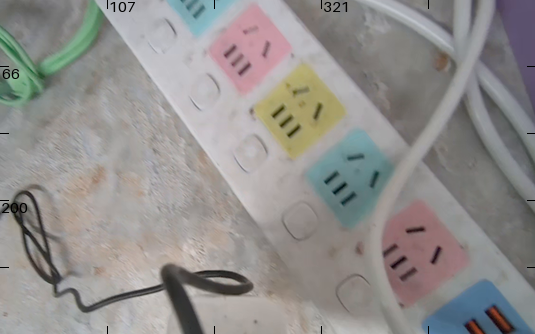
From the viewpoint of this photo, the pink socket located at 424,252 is 154 mm away.
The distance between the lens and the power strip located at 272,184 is 168 mm.
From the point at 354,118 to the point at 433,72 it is 60 mm.
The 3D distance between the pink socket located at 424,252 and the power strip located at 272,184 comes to 76 mm.
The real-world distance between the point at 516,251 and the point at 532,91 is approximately 75 mm.
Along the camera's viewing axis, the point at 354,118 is 169 mm out.
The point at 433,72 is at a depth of 198 mm.
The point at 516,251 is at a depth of 177 mm.
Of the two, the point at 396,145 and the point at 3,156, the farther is the point at 3,156.
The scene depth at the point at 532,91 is 186 mm.
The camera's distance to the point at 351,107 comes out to 171 mm.
